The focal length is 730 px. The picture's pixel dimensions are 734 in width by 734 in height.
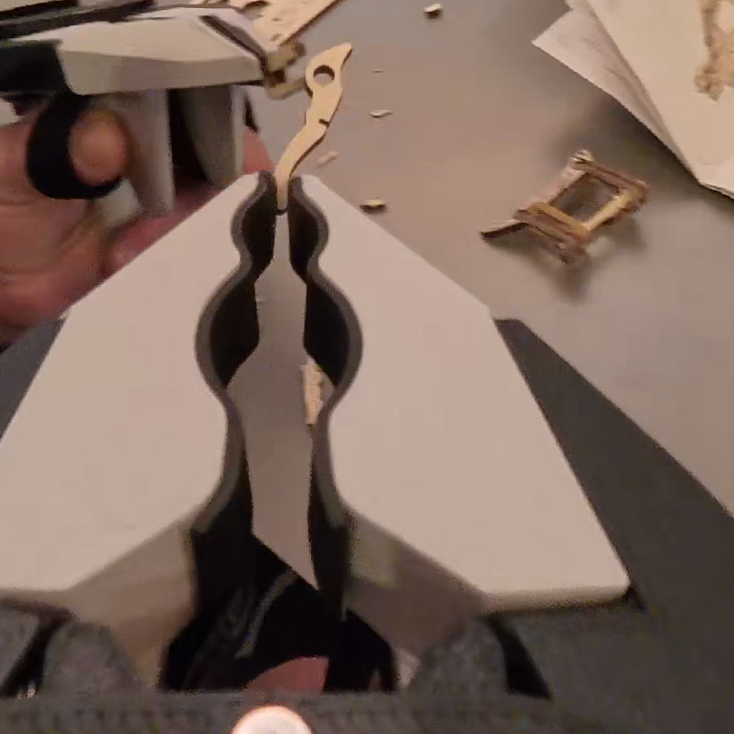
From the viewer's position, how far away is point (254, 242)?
0.116m

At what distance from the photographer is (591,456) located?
0.270ft

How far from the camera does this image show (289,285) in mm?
321

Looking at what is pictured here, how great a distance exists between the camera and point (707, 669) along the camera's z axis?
0.220 ft

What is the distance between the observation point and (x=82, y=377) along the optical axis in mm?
84

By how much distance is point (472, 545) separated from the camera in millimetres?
73

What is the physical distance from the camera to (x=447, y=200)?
1.056 feet

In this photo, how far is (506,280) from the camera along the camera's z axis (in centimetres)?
29.8
